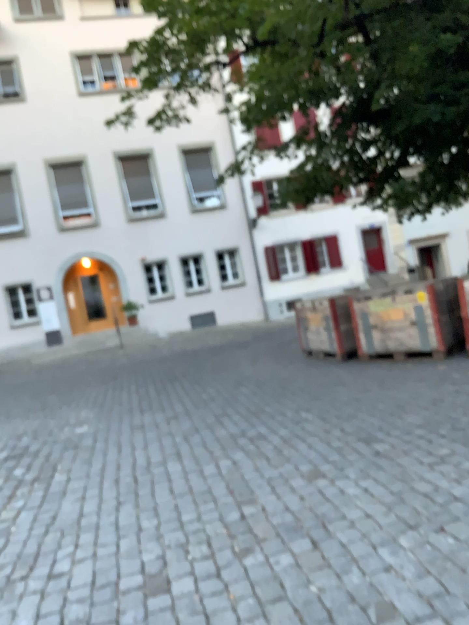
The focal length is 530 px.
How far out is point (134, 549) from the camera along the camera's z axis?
113 inches

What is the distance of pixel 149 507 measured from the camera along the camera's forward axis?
3.38 meters

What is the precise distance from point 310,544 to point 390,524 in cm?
43

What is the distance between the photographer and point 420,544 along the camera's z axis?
8.10 ft

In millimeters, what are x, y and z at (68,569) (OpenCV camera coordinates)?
(-861, 1375, 2768)

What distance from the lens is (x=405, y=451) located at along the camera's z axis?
12.0 feet

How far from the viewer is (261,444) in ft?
14.3

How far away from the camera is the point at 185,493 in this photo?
3.54m

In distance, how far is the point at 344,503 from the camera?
3.02 metres

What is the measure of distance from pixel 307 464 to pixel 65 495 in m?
1.77

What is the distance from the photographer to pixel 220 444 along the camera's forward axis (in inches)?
178

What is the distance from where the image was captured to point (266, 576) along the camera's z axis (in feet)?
7.91

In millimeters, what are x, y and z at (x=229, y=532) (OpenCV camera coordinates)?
(-20, 1230, 2877)

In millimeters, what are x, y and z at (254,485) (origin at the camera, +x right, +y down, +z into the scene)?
(136, 1183, 3480)
